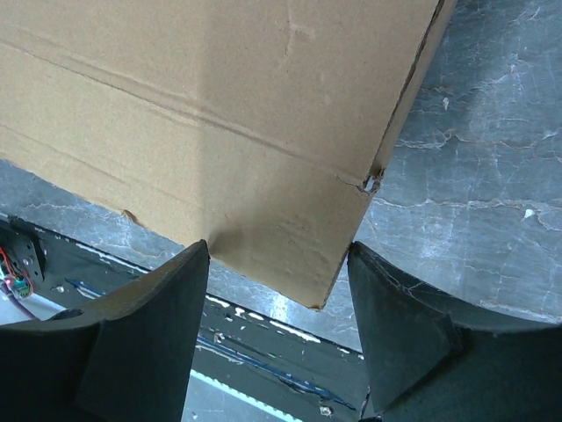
The estimated depth of the spot at pixel column 348, row 335 from the camera is 28.2 centimetres.
The estimated depth of the spot at pixel column 261, row 293 from the camera is 30.2 centimetres.
The estimated depth of the spot at pixel column 493, row 207 from the camera is 20.0 centimetres.
The estimated depth of the spot at pixel column 496, row 90 from the camera is 17.8 centimetres.
The estimated depth of the spot at pixel column 109, row 193 from the camera is 15.9 centimetres.
The estimated depth of the spot at pixel column 154, row 336 from the camera is 8.5 centimetres.
